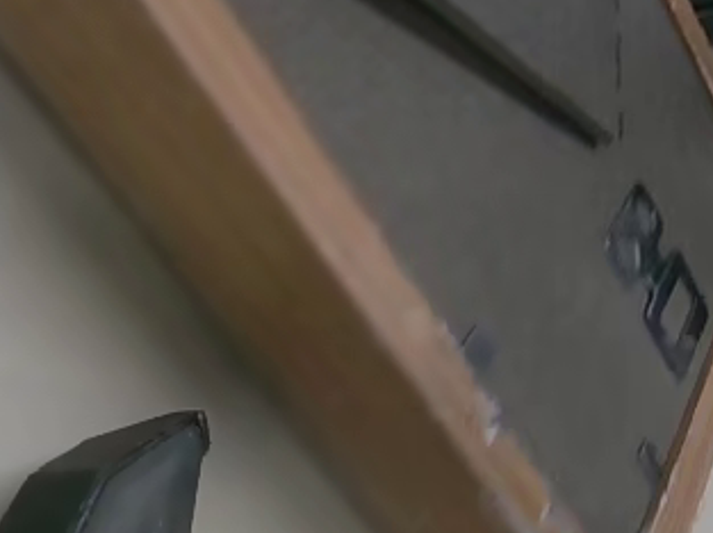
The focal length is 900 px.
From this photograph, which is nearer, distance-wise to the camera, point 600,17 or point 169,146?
point 169,146

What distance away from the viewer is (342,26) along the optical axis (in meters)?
0.106

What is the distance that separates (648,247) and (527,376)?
49mm

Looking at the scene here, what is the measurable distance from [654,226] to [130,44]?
98 millimetres

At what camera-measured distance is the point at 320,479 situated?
115mm

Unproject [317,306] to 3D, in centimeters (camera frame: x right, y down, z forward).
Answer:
(-0.4, 0.4, 9.3)

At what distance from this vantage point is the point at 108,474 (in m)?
0.075

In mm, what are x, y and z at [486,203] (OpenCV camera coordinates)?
(17, -8, 117)

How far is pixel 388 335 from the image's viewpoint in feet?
0.298

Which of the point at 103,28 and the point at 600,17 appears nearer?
the point at 103,28

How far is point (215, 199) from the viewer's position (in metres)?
0.093

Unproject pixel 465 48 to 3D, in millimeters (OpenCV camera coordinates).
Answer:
(15, -29, 123)

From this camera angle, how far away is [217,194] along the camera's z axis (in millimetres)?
92

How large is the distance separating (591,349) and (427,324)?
0.042 meters

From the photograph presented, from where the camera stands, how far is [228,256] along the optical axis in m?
0.097

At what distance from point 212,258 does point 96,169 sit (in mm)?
17

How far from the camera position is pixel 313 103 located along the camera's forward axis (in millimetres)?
99

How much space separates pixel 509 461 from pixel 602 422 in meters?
0.032

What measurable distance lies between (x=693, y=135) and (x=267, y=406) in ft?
0.342

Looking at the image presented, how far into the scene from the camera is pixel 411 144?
0.109m
